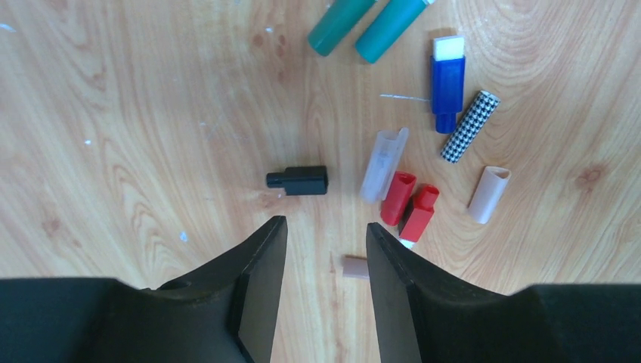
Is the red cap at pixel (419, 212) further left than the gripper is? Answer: No.
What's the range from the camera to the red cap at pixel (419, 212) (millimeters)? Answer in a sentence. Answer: The estimated depth of the red cap at pixel (419, 212) from the camera is 175mm.
